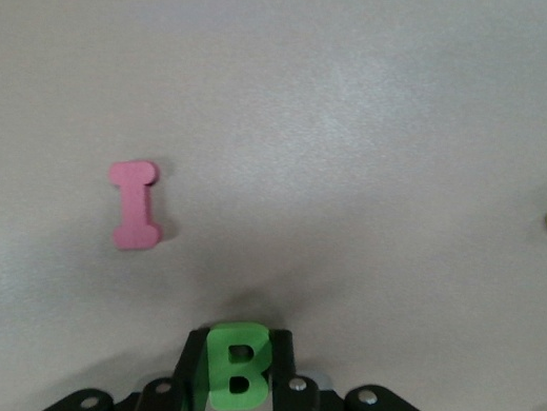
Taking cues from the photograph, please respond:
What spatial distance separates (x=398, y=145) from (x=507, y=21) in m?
0.063

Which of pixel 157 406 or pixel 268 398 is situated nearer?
pixel 157 406

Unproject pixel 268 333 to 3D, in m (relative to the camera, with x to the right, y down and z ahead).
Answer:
(-0.002, 0.048, 0.153)

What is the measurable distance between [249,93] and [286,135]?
2.1 centimetres

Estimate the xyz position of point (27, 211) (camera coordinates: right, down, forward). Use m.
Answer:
(-0.094, 0.002, 0.153)

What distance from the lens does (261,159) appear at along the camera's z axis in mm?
154

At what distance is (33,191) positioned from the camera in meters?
0.153

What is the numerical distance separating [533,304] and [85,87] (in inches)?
7.51

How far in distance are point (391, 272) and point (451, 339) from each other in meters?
0.035

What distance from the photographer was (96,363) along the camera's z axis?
0.156 m

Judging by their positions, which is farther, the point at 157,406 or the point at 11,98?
the point at 11,98

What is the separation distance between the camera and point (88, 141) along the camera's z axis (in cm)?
15.3

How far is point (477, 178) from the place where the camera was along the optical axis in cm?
15.6

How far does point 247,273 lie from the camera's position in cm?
15.5

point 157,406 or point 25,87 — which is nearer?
point 157,406

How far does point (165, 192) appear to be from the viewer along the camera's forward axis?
0.506 ft

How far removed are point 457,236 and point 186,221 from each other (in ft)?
0.339

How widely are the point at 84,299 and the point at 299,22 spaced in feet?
0.438

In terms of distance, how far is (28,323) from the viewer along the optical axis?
0.507ft

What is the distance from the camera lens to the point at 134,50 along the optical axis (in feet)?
0.500

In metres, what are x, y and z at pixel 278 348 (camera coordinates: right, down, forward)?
(0.002, 0.050, 0.142)
